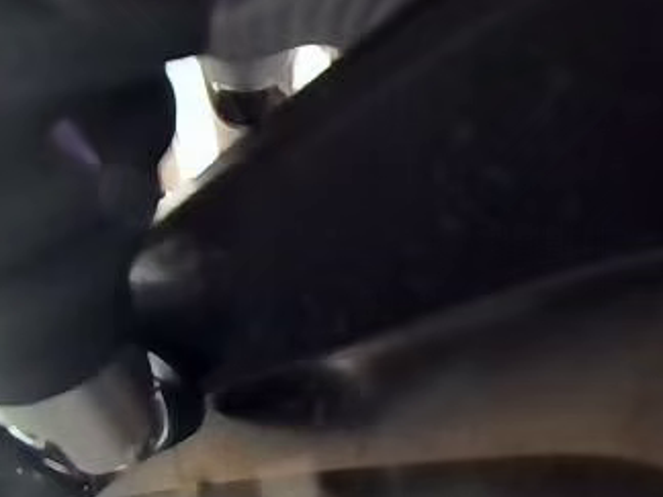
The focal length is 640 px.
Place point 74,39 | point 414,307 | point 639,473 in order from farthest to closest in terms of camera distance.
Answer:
point 414,307 → point 639,473 → point 74,39

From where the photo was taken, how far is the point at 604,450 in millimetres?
76

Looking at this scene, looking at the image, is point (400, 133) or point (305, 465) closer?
point (400, 133)

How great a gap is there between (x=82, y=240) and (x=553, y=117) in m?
0.052

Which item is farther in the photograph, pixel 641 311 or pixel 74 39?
pixel 641 311

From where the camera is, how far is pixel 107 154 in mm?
65

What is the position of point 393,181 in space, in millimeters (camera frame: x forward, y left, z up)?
(80, -7, 8)

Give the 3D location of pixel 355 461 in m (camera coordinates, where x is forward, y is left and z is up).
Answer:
(0.105, -0.004, -0.036)

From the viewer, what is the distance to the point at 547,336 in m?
0.087

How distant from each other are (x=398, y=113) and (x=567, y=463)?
4.7cm

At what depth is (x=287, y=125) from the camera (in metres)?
0.080

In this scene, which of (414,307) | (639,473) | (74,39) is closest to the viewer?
(74,39)

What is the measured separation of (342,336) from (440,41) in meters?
0.049

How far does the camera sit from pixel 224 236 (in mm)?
92

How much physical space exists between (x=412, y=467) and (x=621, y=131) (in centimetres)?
5.5

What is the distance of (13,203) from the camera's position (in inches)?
2.52

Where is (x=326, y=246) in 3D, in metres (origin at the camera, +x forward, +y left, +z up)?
(0.090, 0.001, 0.000)

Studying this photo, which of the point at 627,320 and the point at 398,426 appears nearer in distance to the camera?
the point at 627,320

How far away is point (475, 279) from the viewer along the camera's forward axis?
0.088m

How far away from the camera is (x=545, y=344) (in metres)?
0.087

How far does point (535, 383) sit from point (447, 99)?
40 mm

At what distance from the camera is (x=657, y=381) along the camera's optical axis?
0.074 meters

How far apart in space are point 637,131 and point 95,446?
0.279 ft
